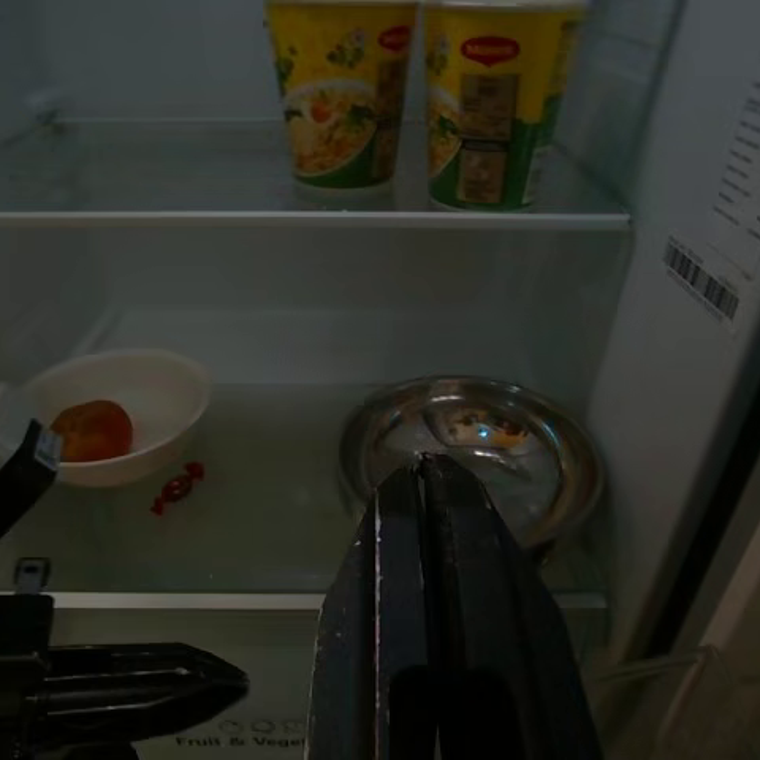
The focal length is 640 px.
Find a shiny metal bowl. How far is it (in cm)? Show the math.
Position in the image: (539, 466)
Endpoints: (344, 427), (602, 484)
Size in the image = √((602 − 344)² + (484 − 427)²) = 264 px
Physical size ≈ 16.4 cm
Distance = focal length × physical size / size in the image = 640 × 16.4 / 264 = 39.8 cm
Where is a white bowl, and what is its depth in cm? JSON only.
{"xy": [162, 387], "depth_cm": 53.1}
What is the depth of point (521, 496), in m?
0.394
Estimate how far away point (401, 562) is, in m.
0.079
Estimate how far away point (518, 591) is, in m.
0.075
